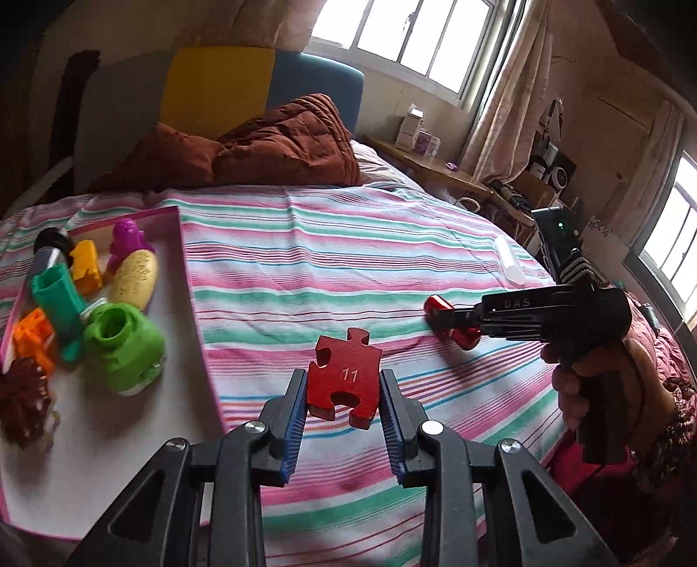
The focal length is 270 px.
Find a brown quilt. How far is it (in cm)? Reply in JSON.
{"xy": [299, 142], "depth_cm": 46.7}
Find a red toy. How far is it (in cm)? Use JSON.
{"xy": [344, 374], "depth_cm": 11.5}
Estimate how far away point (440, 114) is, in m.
1.254
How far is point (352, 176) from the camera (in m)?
0.534
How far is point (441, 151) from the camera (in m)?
1.437
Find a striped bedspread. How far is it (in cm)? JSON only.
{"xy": [286, 266], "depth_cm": 27.6}
